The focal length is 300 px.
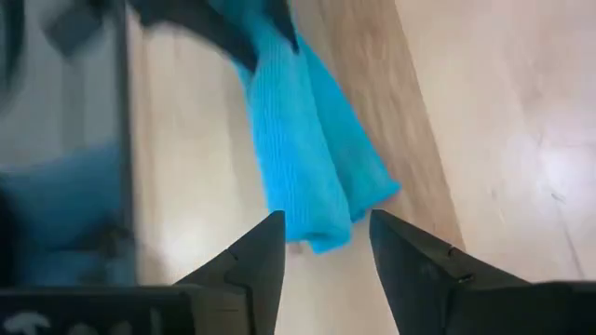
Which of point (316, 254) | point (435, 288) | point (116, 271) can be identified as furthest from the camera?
point (116, 271)

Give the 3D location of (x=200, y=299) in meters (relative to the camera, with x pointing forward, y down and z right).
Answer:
(0.035, 0.015, -0.011)

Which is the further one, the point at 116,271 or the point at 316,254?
the point at 116,271

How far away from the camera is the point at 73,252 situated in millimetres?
258

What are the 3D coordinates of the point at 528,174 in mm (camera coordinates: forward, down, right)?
(141, 3, 108)

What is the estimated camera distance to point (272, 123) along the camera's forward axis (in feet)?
0.53

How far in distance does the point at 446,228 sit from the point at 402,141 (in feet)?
0.17

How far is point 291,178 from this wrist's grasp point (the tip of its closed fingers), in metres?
0.05

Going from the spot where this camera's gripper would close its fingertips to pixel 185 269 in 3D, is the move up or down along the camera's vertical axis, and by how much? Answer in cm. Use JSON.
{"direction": "down", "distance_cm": 5.6}

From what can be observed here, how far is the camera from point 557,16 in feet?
0.47

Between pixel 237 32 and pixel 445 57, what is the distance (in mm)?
116

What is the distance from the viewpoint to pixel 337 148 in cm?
17.3

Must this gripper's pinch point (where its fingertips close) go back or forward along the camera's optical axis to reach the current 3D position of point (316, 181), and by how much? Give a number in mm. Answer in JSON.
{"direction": "forward", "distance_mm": 41}

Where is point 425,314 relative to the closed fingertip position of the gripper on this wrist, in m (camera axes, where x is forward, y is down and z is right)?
(-0.039, 0.015, 0.019)

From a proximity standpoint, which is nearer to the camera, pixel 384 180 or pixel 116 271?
pixel 384 180

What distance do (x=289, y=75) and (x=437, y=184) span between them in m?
0.10

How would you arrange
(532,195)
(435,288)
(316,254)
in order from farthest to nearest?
(316,254) > (532,195) > (435,288)

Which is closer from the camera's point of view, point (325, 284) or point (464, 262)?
point (464, 262)

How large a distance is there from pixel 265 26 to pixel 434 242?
149 millimetres

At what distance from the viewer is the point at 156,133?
0.25 meters

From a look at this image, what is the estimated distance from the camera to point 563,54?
14.2cm

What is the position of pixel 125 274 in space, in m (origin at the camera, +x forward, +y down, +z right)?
(0.240, 0.085, -0.139)

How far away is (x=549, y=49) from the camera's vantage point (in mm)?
145

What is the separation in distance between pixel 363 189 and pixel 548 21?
0.12m

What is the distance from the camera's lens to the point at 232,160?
8.46 inches

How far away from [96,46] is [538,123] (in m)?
0.36

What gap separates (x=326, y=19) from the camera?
196 mm
